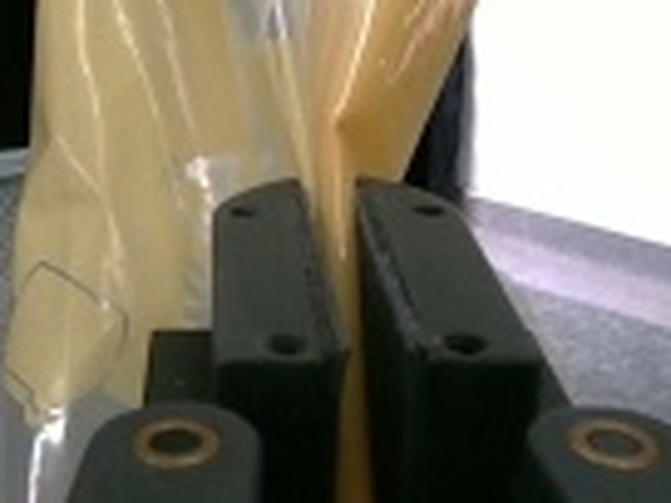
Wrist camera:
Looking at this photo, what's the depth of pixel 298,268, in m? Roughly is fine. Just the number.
0.1
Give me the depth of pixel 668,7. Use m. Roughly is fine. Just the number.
1.8
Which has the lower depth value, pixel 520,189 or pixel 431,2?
pixel 431,2
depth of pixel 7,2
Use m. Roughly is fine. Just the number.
1.4
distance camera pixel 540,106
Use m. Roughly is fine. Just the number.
2.0
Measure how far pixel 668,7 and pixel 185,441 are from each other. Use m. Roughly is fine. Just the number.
1.8
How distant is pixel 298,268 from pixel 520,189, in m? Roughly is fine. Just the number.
2.0
